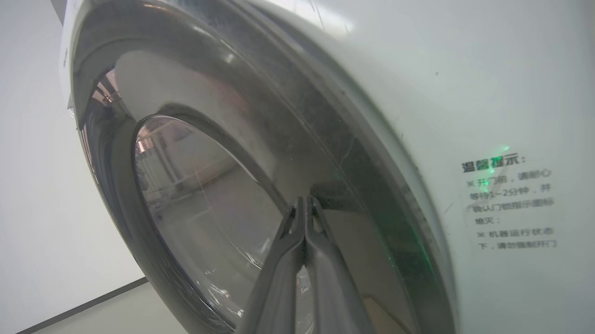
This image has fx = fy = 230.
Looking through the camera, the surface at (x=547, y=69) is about 0.061 m away.
